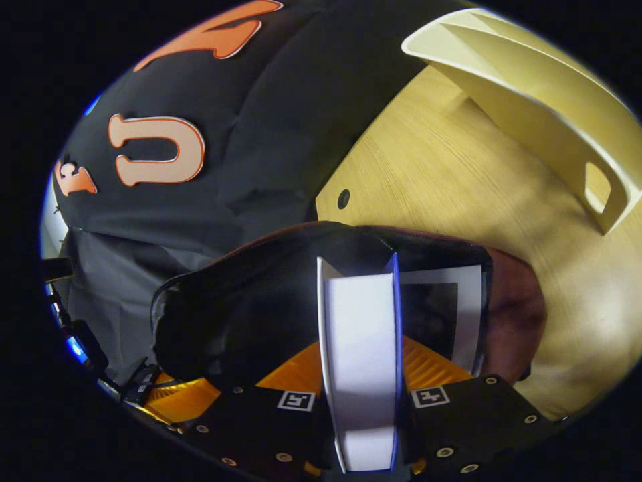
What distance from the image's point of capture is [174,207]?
604mm

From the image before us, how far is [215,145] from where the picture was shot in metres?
0.426

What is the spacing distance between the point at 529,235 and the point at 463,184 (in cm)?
12.9

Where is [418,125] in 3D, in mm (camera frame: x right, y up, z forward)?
(178, 259, 330)

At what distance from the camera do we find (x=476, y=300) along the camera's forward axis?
0.171 meters

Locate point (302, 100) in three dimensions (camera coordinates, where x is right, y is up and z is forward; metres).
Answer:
(-0.054, 0.337, 0.363)

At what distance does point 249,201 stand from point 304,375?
676 millimetres

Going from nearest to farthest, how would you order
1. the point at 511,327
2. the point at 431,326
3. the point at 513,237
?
the point at 511,327, the point at 513,237, the point at 431,326

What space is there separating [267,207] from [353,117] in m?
0.440

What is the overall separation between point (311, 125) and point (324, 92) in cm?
10.2

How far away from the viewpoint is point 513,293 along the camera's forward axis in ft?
0.445

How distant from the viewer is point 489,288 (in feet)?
0.520

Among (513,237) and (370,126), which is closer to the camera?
(513,237)

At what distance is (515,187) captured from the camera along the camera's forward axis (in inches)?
6.71

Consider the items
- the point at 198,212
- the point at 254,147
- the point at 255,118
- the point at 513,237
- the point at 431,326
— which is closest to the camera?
the point at 513,237

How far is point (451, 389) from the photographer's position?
53mm

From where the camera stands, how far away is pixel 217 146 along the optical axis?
1.419ft

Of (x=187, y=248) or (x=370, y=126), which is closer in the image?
(x=370, y=126)

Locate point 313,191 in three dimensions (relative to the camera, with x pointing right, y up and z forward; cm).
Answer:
(-2.9, 18.8, 70.3)

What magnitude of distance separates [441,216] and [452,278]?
0.123m

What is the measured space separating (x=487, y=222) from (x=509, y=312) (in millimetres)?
134

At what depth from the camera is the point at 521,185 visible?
0.162 m

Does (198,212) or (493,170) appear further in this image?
(198,212)
